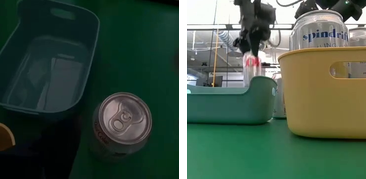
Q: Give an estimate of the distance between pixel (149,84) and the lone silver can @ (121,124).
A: 20.4 cm.
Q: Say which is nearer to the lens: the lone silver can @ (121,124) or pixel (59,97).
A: The lone silver can @ (121,124).
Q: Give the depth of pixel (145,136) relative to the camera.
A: 14.9 cm.
